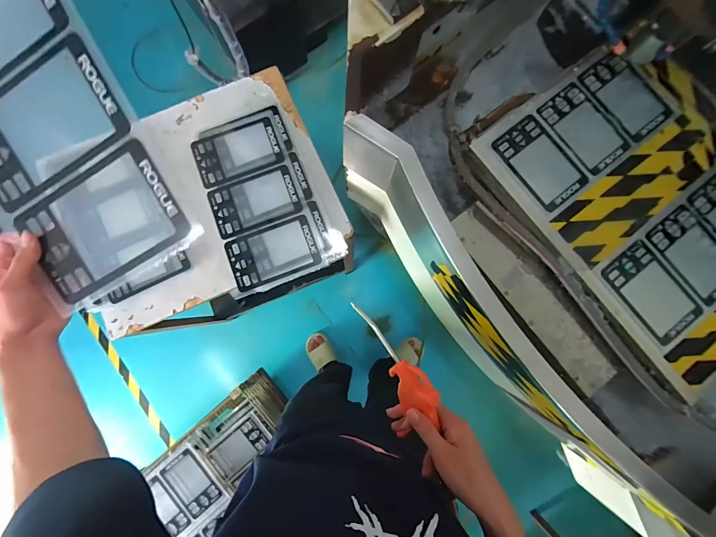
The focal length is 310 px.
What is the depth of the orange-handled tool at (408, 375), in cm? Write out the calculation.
Opposite edges: (351, 303), (440, 432)
Actual size parallel to the image plane: about 20.2 cm
Size in pixels = sqrt((440 - 351)^2 + (432 - 303)^2) = 157 px
Distance from the camera = focal length * actual size / size in pixels = 310 * 20.2 / 157 = 39.9 cm
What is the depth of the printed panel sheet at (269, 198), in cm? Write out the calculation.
Opposite edges: (231, 121), (289, 275)
Actual size parallel to the image plane: about 37.3 cm
Size in pixels = sqrt((289 - 231)^2 + (275 - 121)^2) = 165 px
Distance from the camera = focal length * actual size / size in pixels = 310 * 37.3 / 165 = 70.1 cm
